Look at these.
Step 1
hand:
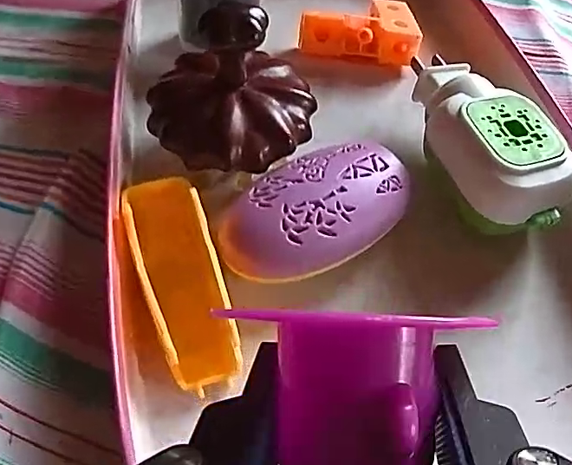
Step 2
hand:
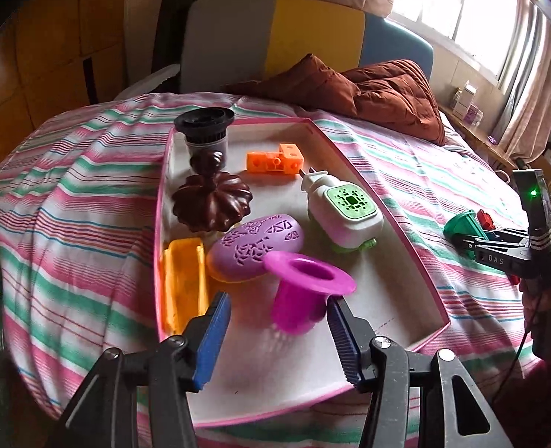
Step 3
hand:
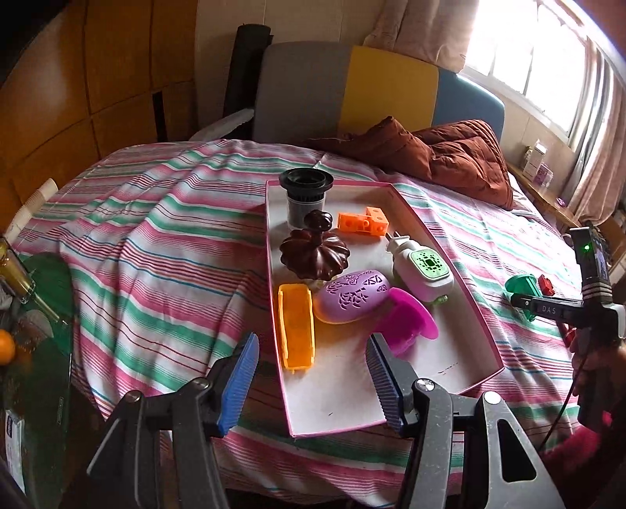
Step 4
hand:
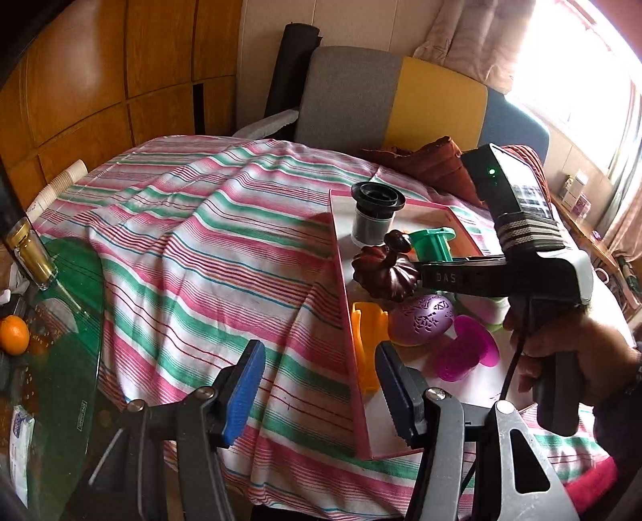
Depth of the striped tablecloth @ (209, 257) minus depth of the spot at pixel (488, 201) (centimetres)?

Roughly 12.7 centimetres

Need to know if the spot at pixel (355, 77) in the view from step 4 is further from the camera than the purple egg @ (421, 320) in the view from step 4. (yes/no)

Yes

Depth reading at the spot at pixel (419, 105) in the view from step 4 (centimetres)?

Roughly 71.9 centimetres

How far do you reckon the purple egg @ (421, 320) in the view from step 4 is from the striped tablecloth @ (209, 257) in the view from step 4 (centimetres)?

Roughly 22.1 centimetres

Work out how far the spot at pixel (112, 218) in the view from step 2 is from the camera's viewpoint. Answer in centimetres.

Roughly 18.9 centimetres

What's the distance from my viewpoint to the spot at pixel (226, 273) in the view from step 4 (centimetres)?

Roughly 23.8 centimetres

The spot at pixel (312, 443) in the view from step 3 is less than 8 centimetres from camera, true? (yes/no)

No

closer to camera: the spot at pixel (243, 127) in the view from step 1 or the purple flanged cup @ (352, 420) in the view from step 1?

The purple flanged cup @ (352, 420) in the view from step 1

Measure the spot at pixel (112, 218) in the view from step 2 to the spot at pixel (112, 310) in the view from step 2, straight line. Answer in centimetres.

Roughly 10.6 centimetres

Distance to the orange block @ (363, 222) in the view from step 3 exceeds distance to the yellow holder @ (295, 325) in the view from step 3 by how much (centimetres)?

Roughly 9.2 centimetres

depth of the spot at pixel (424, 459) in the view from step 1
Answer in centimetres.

Roughly 9.0 centimetres

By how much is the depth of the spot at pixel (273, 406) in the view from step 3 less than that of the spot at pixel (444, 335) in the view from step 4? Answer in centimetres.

5.5 centimetres

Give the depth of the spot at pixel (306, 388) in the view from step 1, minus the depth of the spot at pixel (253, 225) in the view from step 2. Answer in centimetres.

-7.1 centimetres

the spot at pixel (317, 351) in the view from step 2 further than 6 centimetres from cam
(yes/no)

Yes

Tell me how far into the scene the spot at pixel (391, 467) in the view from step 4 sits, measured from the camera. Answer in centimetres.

Roughly 13.2 centimetres

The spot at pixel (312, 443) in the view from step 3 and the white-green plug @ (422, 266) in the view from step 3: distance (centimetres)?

Roughly 17.2 centimetres

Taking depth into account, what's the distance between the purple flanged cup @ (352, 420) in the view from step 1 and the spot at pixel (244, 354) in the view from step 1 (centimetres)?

Roughly 8.7 centimetres

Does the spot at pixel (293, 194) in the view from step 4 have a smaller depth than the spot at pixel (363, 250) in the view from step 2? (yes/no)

No

